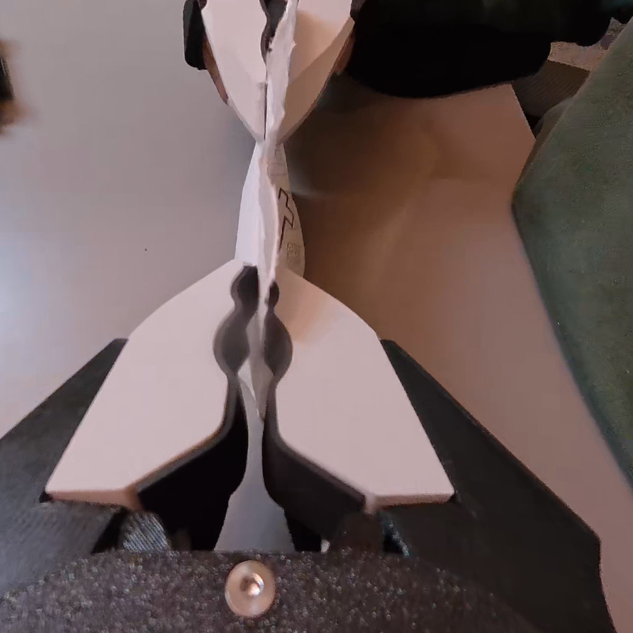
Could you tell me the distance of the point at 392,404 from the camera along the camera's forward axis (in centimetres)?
8.3

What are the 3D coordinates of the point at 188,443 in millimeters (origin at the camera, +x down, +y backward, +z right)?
(22, -69, -22)

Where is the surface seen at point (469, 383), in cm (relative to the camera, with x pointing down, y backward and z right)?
(3.0, -20.4, 6.7)

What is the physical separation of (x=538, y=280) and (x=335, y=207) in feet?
0.380

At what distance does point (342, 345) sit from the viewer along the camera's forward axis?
0.313 feet

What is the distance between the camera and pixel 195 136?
24.0 cm

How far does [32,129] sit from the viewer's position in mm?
214

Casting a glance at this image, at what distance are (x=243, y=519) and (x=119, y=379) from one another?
98mm

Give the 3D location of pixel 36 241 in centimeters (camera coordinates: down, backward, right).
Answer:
(-3.7, -18.3, -13.8)

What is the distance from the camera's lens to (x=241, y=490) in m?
0.157

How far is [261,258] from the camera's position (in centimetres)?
11.7

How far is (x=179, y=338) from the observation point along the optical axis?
91mm

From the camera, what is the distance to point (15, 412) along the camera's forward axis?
148mm

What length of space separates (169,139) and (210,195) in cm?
5.0

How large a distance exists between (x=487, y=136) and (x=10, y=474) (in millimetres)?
323

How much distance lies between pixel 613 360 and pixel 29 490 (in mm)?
229

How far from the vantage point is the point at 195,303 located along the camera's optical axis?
0.336ft
